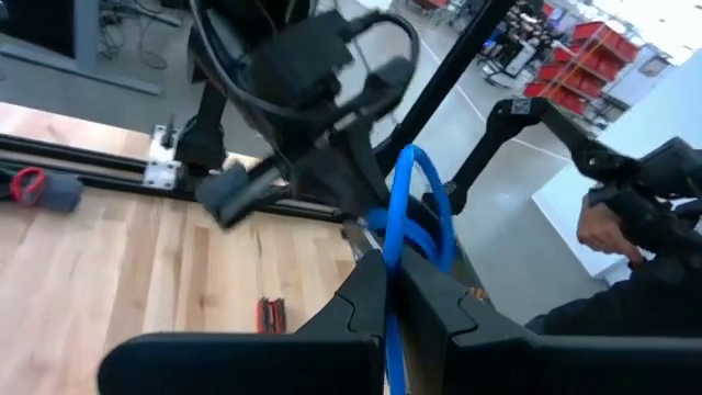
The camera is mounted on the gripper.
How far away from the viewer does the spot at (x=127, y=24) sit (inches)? 95.7 inches
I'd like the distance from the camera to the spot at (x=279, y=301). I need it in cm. 62.8 centimetres
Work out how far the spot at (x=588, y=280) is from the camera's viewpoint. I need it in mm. 2968 millimetres
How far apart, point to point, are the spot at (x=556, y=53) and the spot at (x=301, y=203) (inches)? 211.7 inches
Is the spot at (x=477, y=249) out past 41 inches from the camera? Yes
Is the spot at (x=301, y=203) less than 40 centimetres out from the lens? No
